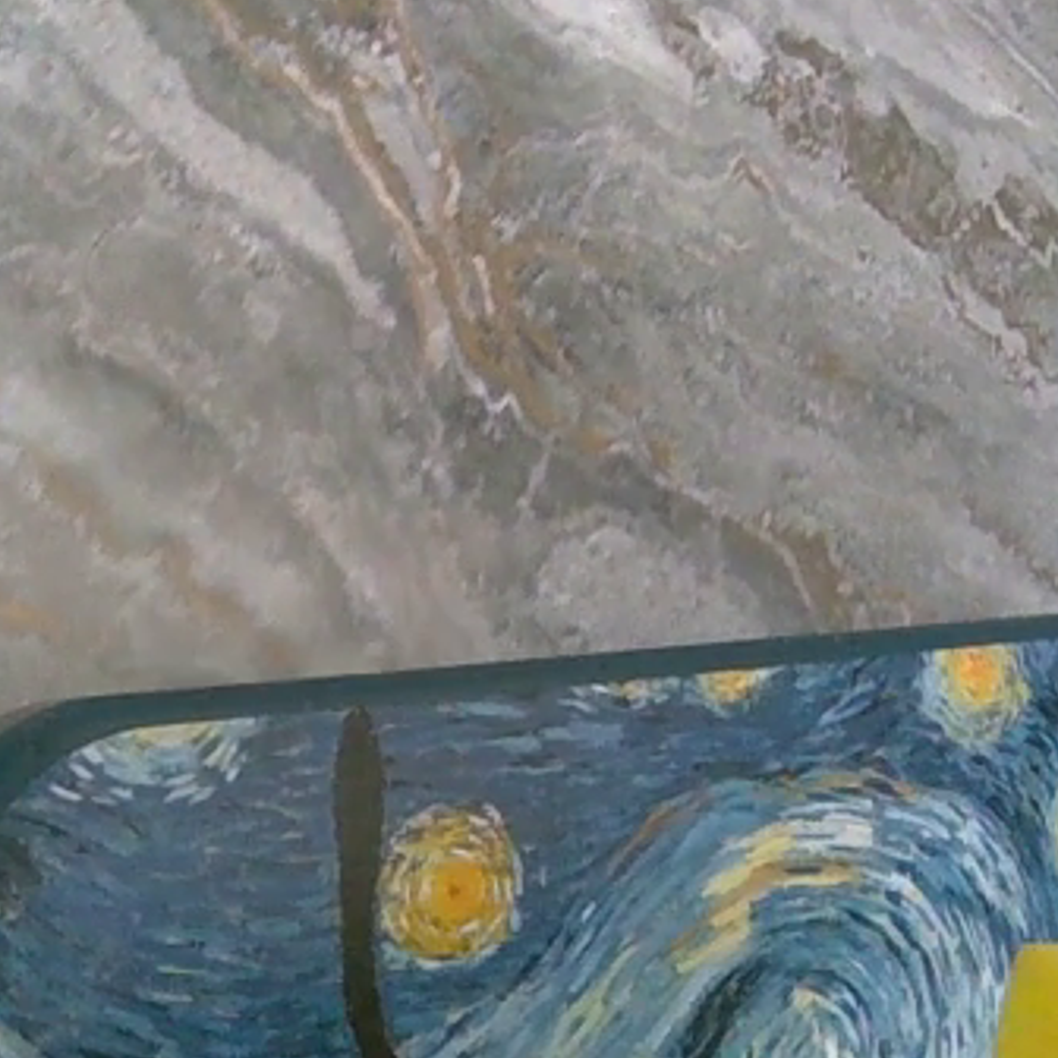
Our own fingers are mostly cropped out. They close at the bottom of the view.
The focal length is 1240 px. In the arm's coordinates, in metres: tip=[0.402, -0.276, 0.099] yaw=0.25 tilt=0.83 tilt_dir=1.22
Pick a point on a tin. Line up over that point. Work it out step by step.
Tin: at (675, 958)
Where the gripper would land: (432, 1010)
Error right in the picture ≈ 0.025 m
Error up in the picture ≈ 0.002 m
Picture right, in the arm's axes = (cos(yaw), sin(yaw)) = (cos(0.25), sin(0.25)) = (0.969, 0.247)
Picture up, in the arm's axes = (-sin(yaw), cos(yaw)) = (-0.247, 0.969)
Move = error right × picture right + error up × picture up = 0.025 × (0.969, 0.247) + 0.002 × (-0.247, 0.969) = (0.024, 0.008) m
New position = tip + move = (0.402, -0.276) + (0.024, 0.008) = (0.426, -0.268) m
Distance to move = √(0.024² + 0.008²) = 0.025 m
Lined up before the move (within 0.02 m)? 0.025 ≥ 0.02, so no
